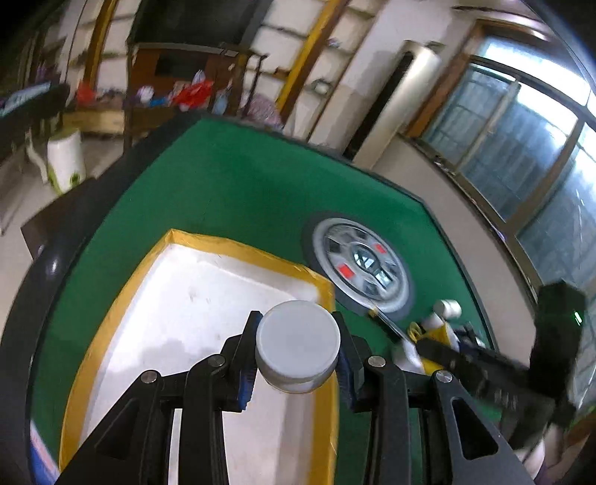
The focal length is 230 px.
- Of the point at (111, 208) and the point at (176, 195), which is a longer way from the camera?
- the point at (176, 195)
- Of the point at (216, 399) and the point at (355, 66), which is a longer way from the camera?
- the point at (355, 66)
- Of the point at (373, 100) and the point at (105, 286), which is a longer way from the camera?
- the point at (373, 100)
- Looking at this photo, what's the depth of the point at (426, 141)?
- 1.639 m
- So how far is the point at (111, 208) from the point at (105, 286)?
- 0.121 m
